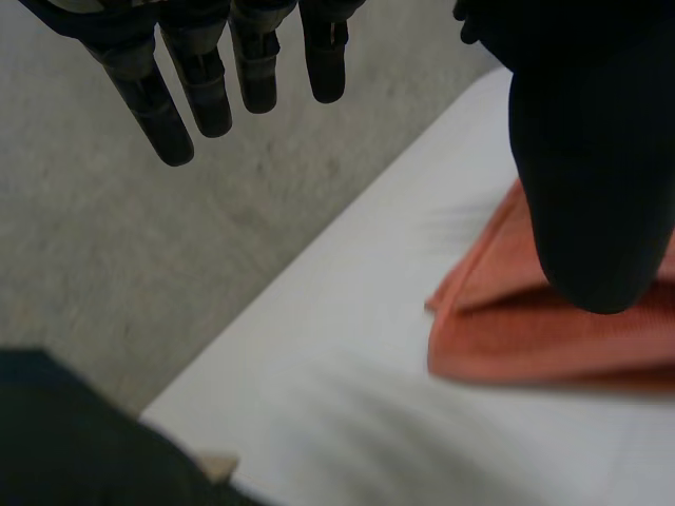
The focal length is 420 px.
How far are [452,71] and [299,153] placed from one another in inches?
16.71

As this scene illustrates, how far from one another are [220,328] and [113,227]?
21.3 centimetres

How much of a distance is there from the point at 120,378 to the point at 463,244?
19.40 inches

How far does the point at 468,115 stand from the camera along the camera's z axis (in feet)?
2.441

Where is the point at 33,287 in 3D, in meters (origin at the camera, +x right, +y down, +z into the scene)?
(-0.385, 0.039, 0.517)

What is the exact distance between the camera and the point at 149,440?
28.2cm

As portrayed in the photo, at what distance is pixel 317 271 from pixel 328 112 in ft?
1.011

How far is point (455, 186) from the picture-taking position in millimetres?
542

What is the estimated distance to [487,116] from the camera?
0.675 meters

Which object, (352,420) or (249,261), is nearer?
(352,420)

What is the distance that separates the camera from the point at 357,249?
56.9 centimetres

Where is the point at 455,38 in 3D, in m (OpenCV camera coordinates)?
(0.251, -0.469, 0.884)

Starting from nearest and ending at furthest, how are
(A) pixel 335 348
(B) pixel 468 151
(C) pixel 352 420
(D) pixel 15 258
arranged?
(C) pixel 352 420 → (A) pixel 335 348 → (D) pixel 15 258 → (B) pixel 468 151

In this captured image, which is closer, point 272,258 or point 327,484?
point 327,484

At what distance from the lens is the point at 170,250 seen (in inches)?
23.68

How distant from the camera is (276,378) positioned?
432 millimetres

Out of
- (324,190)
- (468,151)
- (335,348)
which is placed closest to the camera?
(335,348)

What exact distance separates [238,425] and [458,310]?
0.241m

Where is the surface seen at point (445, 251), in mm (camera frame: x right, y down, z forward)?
(112, -5, 433)

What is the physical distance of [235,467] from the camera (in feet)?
1.159

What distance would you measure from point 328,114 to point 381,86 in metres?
0.136

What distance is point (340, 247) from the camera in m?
0.615

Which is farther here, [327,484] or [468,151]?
[468,151]
